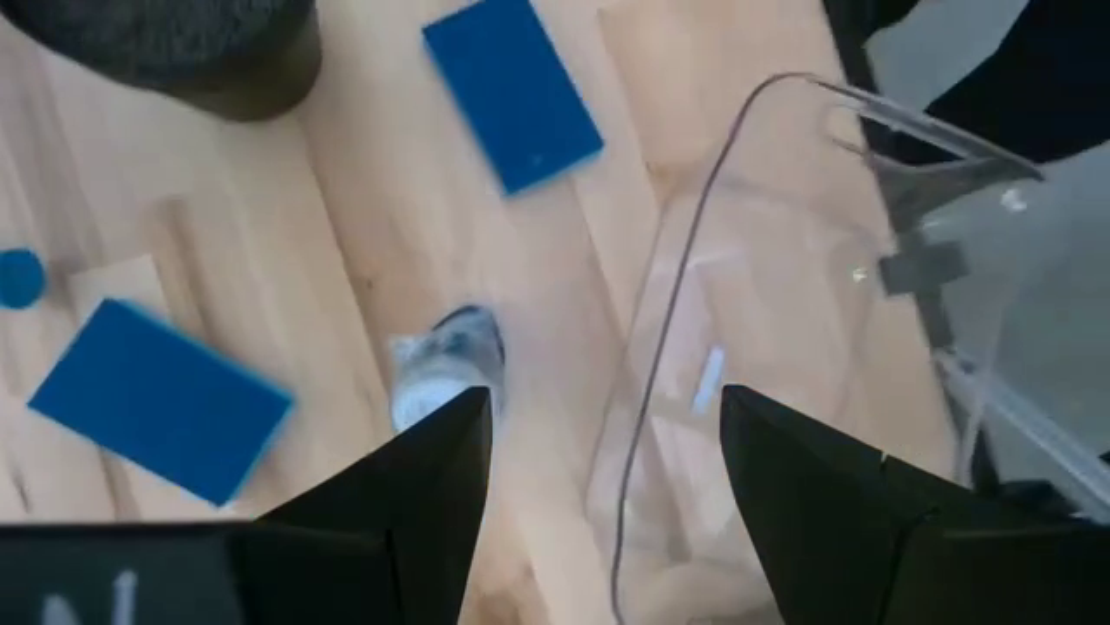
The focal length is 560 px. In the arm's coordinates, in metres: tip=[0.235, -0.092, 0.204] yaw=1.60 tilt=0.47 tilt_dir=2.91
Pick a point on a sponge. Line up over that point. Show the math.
Sponge: at (144, 391)
Where the gripper would land: (530, 392)
Error right in the image: about -0.198 m
Error up in the image: about 0.002 m
Image right, in the arm's axes = (cos(yaw), sin(yaw)) = (cos(1.60), sin(1.60)) = (-0.029, 1.000)
Image up, in the arm's axes = (-sin(yaw), cos(yaw)) = (-1.000, -0.029)
Move = error right * image right + error up * image up = -0.198 * (-0.029, 1.000) + 0.002 * (-1.000, -0.029) = (0.004, -0.198) m
New position = tip + move = (0.235, -0.092) + (0.004, -0.198) = (0.239, -0.290) m
Distance to move = sqrt(0.004^2 + (-0.198)^2) = 0.198 m
Already lined up (within 0.02 m)? 0.198 >= 0.02, so no
